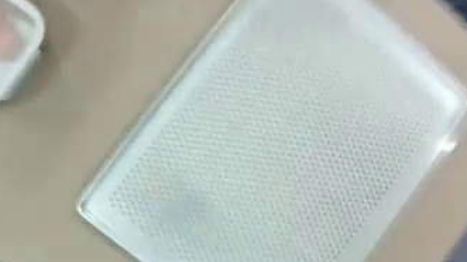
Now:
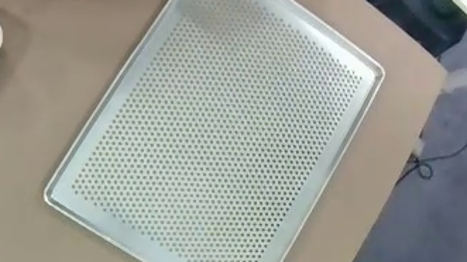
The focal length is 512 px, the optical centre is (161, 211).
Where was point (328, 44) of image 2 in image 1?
[409, 64]
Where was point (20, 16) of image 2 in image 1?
[70, 6]
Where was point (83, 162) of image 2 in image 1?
[125, 174]
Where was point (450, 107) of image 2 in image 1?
out of view
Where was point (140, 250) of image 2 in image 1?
out of view
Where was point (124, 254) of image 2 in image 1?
out of view
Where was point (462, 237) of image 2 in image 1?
out of view
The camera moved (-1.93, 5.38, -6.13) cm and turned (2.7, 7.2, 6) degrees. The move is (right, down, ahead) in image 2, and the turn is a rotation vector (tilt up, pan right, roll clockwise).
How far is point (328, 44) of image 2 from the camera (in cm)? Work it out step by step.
In image 1: (409, 64)
Lens distortion: too large to triangulate
Depth ≈ 66.3 cm
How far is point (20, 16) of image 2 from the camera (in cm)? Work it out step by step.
In image 1: (70, 6)
Lens distortion: too large to triangulate
Depth ≈ 61.6 cm
